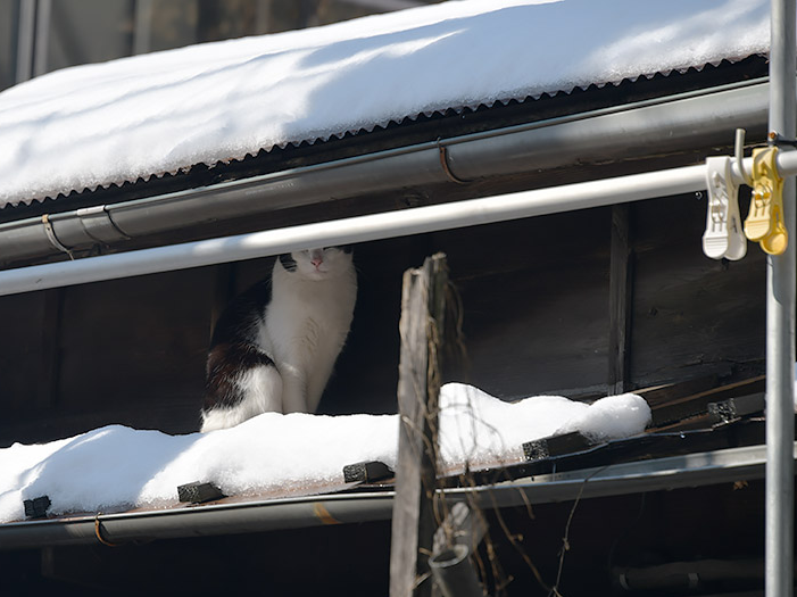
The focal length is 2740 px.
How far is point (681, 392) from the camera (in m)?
7.812
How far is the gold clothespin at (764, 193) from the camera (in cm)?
609.0
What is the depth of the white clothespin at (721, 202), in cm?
630.9
